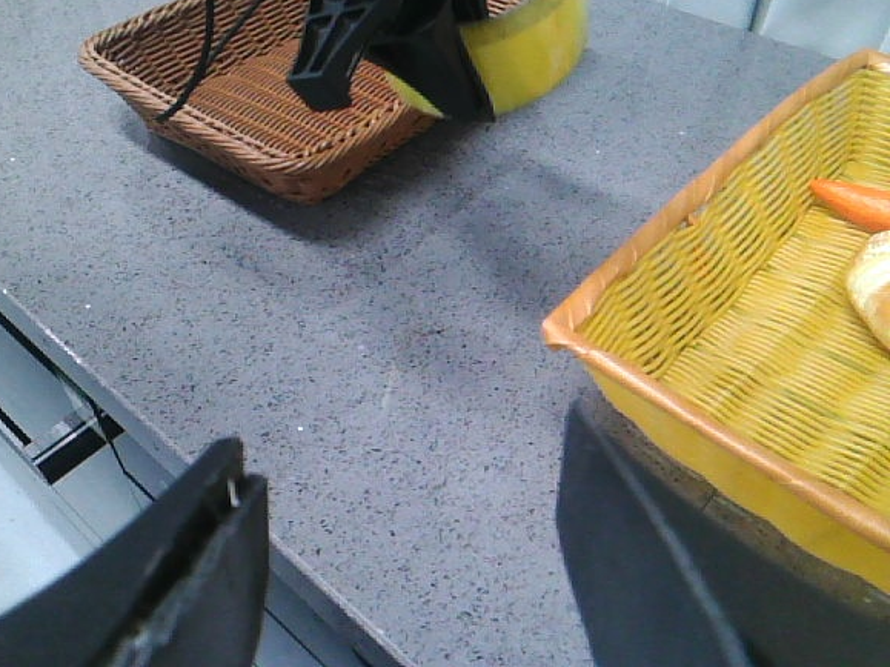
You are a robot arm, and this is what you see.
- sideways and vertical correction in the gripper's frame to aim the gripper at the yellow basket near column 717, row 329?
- Right by 17.4 cm / down by 10.3 cm
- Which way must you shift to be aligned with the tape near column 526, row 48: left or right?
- Right
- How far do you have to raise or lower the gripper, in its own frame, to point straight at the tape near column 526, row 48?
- Up by 4.8 cm
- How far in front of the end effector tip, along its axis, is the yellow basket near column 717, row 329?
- 29.0 cm
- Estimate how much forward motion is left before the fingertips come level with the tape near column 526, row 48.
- 26.7 cm
